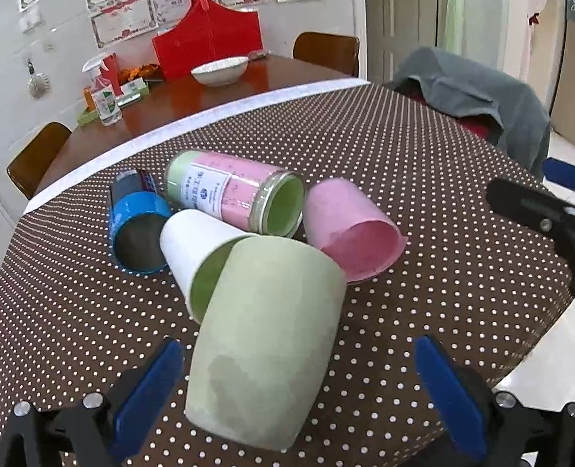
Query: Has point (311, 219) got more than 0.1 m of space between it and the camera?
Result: Yes
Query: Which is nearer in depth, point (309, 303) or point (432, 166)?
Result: Point (309, 303)
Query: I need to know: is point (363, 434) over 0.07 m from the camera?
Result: Yes
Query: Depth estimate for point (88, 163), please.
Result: 0.498 m
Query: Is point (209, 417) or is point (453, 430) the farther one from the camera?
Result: Point (209, 417)
